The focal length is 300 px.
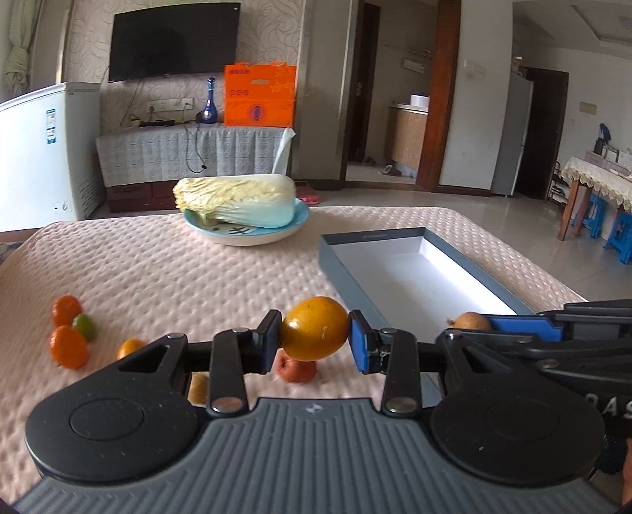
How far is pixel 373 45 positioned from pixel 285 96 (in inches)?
88.73

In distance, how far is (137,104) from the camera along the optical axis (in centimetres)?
165.3

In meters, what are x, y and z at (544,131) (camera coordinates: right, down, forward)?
(3.235, -1.640, 2.981)

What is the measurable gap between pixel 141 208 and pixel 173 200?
0.785ft

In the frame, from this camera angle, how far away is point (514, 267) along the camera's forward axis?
1.412ft

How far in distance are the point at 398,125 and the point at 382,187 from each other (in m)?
1.17

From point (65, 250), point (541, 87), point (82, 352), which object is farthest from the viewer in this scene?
point (541, 87)

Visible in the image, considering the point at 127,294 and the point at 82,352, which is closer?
the point at 82,352

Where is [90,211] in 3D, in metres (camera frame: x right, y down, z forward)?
(-1.457, -0.233, 1.498)

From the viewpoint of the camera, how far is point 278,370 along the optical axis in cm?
22.1

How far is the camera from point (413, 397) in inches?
2.39

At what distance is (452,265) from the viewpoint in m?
0.38

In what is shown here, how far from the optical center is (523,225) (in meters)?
2.26

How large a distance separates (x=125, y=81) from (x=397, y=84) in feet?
10.05

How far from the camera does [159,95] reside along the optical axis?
1681mm

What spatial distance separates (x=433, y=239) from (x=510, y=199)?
3.48 meters

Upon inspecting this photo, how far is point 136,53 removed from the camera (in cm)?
141.4

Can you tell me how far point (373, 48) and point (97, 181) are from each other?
3226 mm

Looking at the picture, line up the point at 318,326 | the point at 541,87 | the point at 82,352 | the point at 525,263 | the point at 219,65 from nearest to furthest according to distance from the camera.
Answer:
the point at 318,326, the point at 82,352, the point at 525,263, the point at 219,65, the point at 541,87

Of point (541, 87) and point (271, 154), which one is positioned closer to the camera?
point (271, 154)

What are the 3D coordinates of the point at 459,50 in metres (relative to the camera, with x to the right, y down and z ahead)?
(1.325, -1.812, 2.021)

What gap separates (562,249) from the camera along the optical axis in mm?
1871

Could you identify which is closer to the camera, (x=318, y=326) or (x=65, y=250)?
(x=318, y=326)
